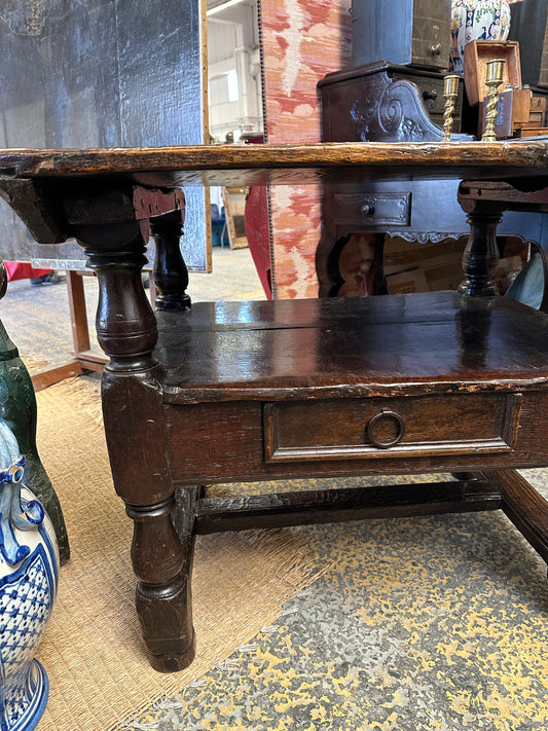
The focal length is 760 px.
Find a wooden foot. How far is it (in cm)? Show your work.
Location: (172, 591)
Endpoints: (163, 501), (168, 671)
Apparent size = sqrt((168 - 163)^2 + (671 - 501)^2) = 170 px
Actual size: about 24.9 cm
Distance = focal length * actual size / apparent size = 760 * 24.9 / 170 = 111.3 cm
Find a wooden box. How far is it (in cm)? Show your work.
Location: (480, 68)
Endpoints: (465, 86), (517, 42)
Apparent size = sqrt((517 - 465)^2 + (86 - 42)^2) = 68 px
Actual size: about 19.2 cm
Distance = focal length * actual size / apparent size = 760 * 19.2 / 68 = 214.6 cm
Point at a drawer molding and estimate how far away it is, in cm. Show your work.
Location: (385, 446)
Endpoints: (265, 440), (518, 428)
Apparent size = sqrt((518 - 265)^2 + (440 - 428)^2) = 253 px
Actual size: about 35.9 cm
Distance = focal length * actual size / apparent size = 760 * 35.9 / 253 = 107.8 cm
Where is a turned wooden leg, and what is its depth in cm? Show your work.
Location: (141, 438)
Endpoints: (100, 191), (174, 668)
Apparent size = sqrt((174 - 100)^2 + (668 - 191)^2) = 483 px
Actual size: about 66.3 cm
Distance = focal length * actual size / apparent size = 760 * 66.3 / 483 = 104.3 cm
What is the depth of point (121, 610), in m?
1.26
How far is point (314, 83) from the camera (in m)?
2.35
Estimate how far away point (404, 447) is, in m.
1.08
